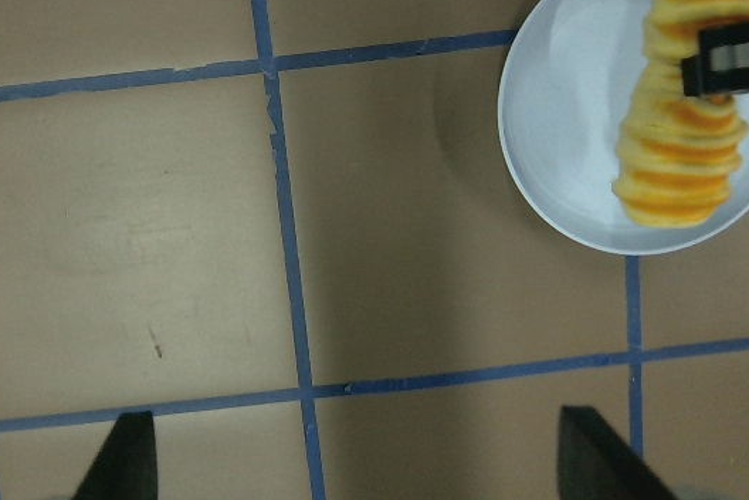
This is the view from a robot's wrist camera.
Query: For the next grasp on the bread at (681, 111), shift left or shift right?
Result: right
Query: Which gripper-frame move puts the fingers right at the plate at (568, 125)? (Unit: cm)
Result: right by 16.7; up by 6.5; forward by 29.9
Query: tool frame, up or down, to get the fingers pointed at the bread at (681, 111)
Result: up
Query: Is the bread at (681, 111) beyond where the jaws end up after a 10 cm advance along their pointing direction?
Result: Yep
